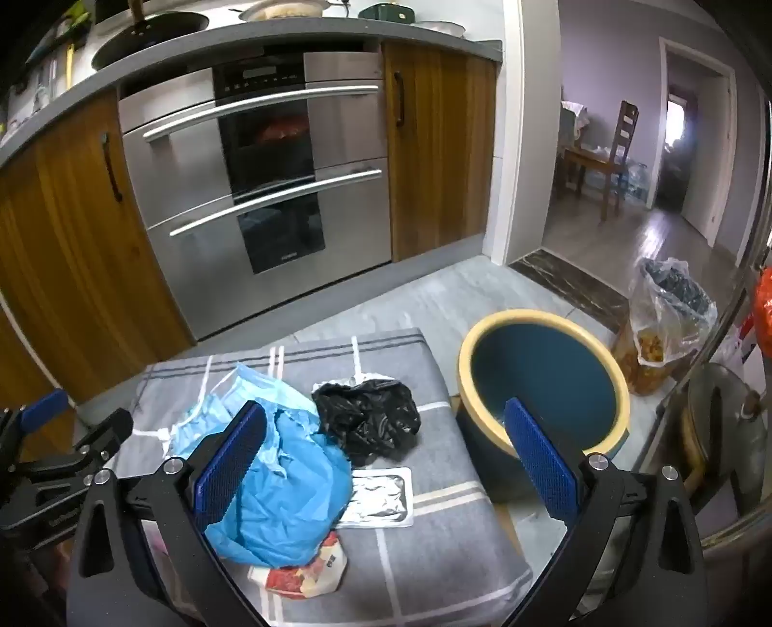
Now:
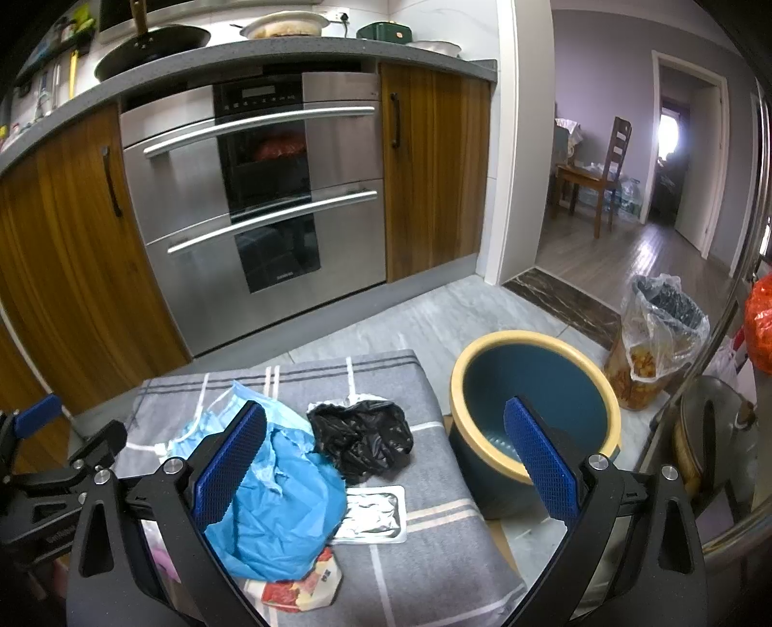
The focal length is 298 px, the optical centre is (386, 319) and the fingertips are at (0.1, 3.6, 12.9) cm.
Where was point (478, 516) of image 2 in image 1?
[486, 498]
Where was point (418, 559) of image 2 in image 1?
[425, 543]
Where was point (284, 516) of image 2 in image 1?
[288, 499]
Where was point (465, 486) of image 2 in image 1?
[472, 468]
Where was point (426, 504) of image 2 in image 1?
[433, 486]
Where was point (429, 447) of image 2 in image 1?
[436, 427]
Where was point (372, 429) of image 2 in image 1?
[378, 409]
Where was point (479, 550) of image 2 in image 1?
[487, 533]
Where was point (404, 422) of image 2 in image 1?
[411, 402]
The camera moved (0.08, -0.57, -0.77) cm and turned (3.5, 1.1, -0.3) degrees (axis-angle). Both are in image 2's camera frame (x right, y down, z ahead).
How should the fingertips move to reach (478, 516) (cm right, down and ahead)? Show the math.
In image 1: (486, 498)
Lens distortion: too large to triangulate
Estimated depth ≈ 26.5 cm
Right of the camera ≈ 10.2 cm
Down from the camera ≈ 21.8 cm
Offset = (right, down, depth) − fingertips = (10.2, 21.8, 26.5) − (0.1, 3.6, 12.9) = (10.1, 18.2, 13.6) cm
Is that point where the fingertips would close? no
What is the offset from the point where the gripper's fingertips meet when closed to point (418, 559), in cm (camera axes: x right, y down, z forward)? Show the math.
In image 1: (425, 543)
Lens distortion: too large to triangulate
Estimated depth ≈ 22.5 cm
Right of the camera ≈ 3.2 cm
Down from the camera ≈ 24.0 cm
Offset = (right, down, depth) − fingertips = (3.2, 24.0, 22.5) − (0.1, 3.6, 12.9) = (3.1, 20.4, 9.6) cm
Is that point where the fingertips would close? no
